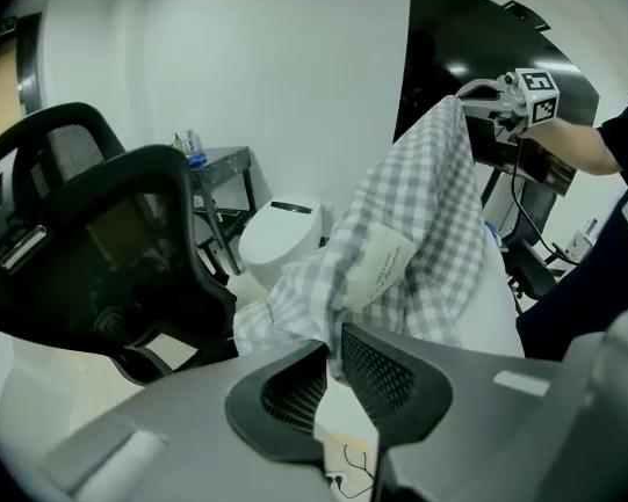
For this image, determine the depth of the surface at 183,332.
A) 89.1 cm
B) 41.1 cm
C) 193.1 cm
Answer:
B
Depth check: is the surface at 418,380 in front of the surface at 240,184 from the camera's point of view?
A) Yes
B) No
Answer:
A
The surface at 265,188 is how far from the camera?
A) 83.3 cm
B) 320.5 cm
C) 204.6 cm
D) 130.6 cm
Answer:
D
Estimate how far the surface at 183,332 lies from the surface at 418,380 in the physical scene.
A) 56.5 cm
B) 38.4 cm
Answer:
A
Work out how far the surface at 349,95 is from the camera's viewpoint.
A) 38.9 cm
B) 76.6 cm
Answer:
B
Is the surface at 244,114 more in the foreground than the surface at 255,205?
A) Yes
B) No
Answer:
A
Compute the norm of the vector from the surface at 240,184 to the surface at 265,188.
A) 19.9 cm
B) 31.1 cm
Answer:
A
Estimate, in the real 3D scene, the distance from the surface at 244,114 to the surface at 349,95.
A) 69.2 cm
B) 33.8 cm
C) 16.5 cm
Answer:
A
